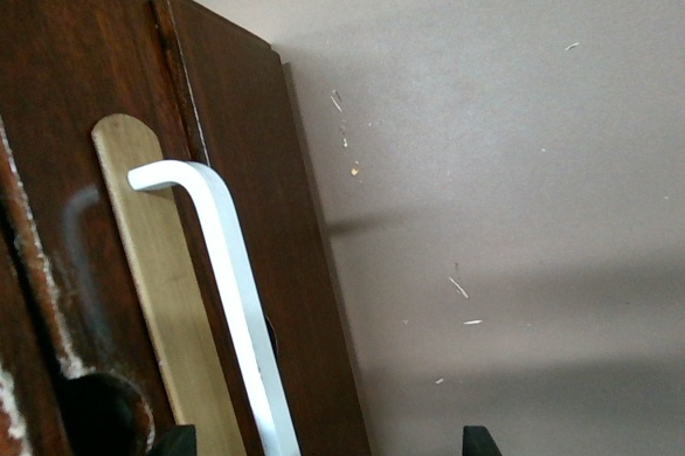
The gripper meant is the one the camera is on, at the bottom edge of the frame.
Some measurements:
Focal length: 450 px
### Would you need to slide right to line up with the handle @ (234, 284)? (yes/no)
no

